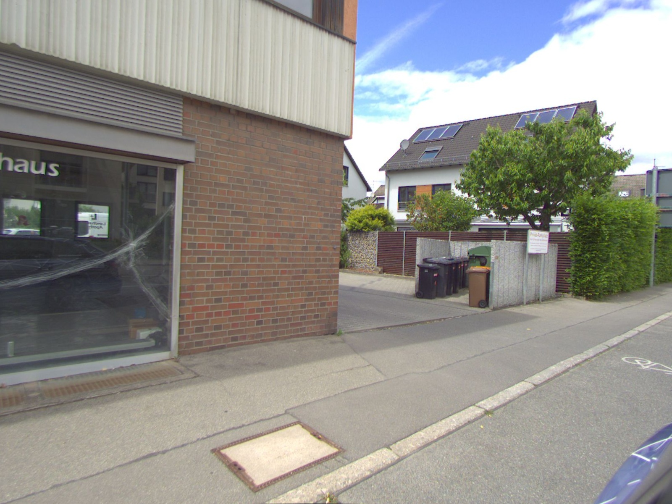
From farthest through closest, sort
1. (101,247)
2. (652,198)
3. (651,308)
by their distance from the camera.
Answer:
(652,198), (101,247), (651,308)

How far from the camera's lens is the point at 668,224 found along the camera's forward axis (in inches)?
724

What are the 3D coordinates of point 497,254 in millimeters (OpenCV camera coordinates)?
(3873, 48, 10347)

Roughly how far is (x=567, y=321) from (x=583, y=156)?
6501 mm

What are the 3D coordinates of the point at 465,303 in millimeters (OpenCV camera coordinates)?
(3168, 1229, 10495)

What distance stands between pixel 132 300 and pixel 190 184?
16.6 ft

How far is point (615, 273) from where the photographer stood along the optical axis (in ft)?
43.0

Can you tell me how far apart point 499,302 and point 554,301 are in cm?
219

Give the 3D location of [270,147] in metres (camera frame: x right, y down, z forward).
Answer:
(-0.90, -1.37, 5.65)

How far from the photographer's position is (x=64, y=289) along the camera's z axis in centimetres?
960

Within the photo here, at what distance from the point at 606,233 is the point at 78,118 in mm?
13308

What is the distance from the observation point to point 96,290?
9.68 m

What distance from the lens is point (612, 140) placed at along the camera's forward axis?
48.3 feet

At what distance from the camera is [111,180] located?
45.4 feet

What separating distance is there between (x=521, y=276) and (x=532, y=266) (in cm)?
75

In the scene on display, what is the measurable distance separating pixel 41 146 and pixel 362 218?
1638 cm

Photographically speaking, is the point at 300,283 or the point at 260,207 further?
the point at 300,283

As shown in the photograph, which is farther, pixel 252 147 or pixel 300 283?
pixel 300 283

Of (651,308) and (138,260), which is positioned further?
(651,308)

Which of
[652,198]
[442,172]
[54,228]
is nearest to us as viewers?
[54,228]

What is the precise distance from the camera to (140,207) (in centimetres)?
446

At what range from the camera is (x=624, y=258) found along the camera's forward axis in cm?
1368

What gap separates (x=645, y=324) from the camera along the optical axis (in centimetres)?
888
